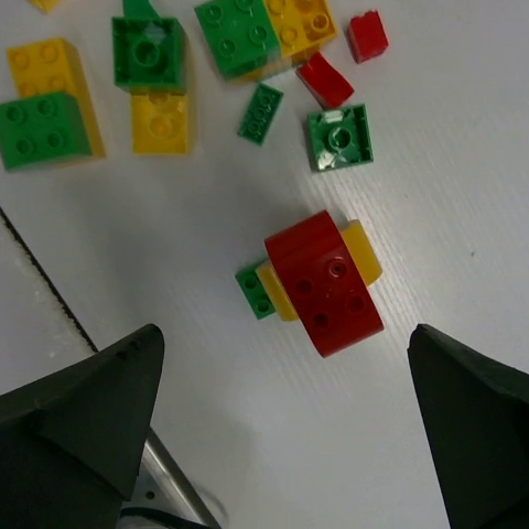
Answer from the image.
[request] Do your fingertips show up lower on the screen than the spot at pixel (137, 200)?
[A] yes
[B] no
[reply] [A]
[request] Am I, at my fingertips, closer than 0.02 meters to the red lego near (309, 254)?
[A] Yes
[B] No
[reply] [B]
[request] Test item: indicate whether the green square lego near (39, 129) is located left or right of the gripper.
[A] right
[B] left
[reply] [B]
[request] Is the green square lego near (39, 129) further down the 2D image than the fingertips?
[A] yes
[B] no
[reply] [B]
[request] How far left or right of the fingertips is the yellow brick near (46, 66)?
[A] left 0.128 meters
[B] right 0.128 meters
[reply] [A]
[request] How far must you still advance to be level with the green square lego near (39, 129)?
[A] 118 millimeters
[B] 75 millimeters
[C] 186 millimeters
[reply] [A]
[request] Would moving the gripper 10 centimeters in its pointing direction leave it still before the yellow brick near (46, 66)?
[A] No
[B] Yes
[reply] [B]
